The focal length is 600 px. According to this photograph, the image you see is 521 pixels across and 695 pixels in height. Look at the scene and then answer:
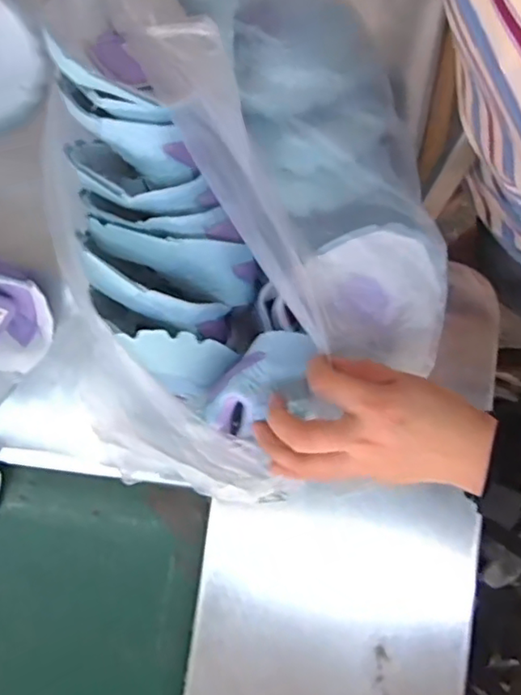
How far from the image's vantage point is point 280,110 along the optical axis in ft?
1.445

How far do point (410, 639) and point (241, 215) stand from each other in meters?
0.405

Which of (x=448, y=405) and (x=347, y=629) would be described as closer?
(x=448, y=405)

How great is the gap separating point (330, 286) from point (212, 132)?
0.142 meters

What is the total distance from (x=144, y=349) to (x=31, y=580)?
0.301m

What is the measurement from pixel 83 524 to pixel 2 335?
0.654 ft

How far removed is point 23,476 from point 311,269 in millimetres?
346

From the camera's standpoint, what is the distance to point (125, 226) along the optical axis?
42.9cm

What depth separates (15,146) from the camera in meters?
0.544

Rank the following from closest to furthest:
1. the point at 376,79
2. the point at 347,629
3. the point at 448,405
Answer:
the point at 448,405 < the point at 376,79 < the point at 347,629

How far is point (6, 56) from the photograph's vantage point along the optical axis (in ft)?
1.607

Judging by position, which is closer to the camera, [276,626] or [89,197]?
[89,197]

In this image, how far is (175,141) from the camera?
433 millimetres

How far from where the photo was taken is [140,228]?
0.430 metres

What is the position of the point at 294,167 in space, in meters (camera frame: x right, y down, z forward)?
(0.024, -0.143, 0.449)

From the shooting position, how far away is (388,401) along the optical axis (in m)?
0.387

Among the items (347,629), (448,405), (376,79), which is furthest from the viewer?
(347,629)

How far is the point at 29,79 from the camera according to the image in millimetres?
507

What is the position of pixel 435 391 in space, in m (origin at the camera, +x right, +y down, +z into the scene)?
(0.111, 0.023, 0.398)

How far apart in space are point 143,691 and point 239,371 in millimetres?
342

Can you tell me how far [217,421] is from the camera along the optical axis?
430mm

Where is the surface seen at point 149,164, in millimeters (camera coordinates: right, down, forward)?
(-88, -145, 442)
